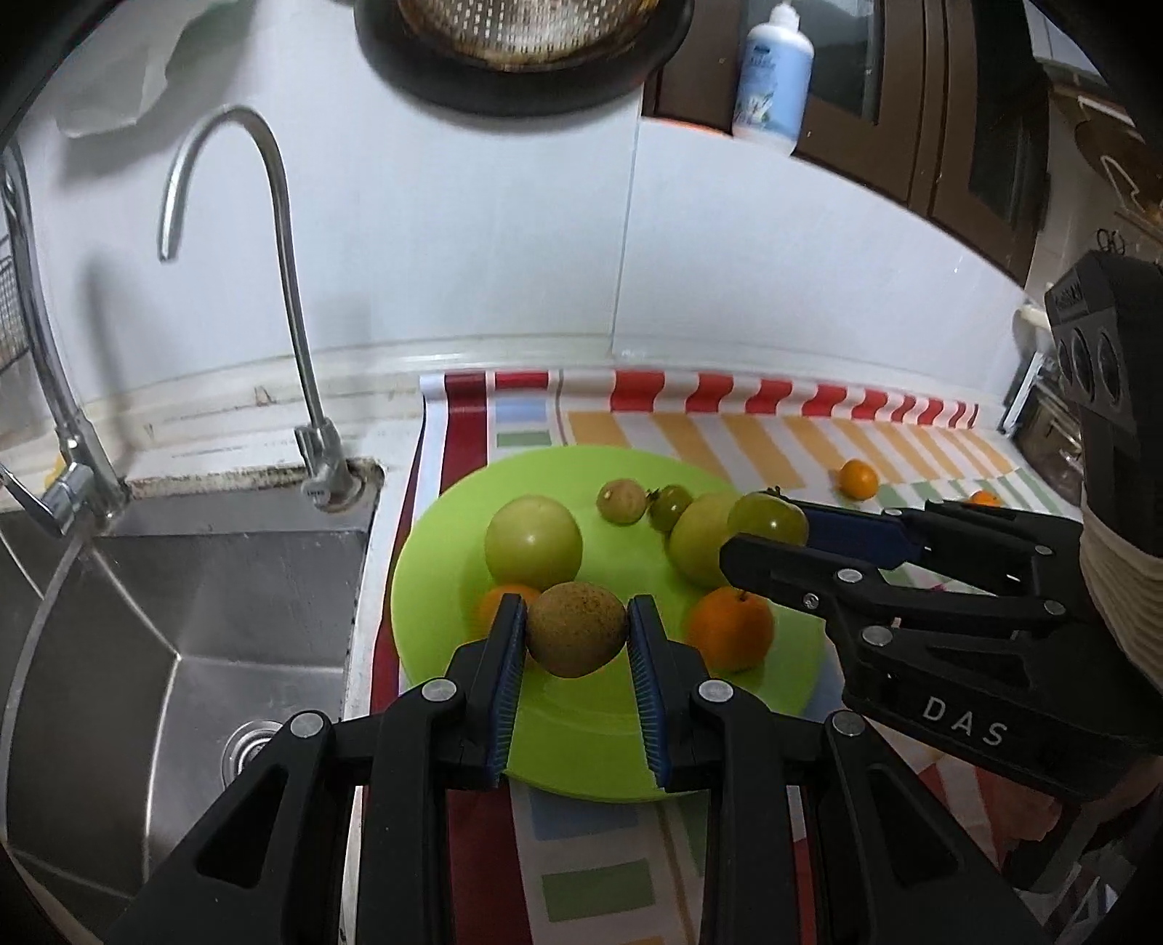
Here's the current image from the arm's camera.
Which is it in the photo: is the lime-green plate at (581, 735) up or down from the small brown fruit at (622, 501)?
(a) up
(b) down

(b) down

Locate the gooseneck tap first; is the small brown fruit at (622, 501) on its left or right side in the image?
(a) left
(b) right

(b) right

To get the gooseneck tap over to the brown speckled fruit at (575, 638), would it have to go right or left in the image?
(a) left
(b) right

(b) right

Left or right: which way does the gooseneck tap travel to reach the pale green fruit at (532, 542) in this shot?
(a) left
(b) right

(b) right

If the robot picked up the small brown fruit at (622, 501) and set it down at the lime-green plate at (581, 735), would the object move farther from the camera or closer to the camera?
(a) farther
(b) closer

(b) closer

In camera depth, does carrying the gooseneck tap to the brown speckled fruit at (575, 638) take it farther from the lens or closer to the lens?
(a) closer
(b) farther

(a) closer

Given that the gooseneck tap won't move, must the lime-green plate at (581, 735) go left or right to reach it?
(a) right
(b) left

(b) left

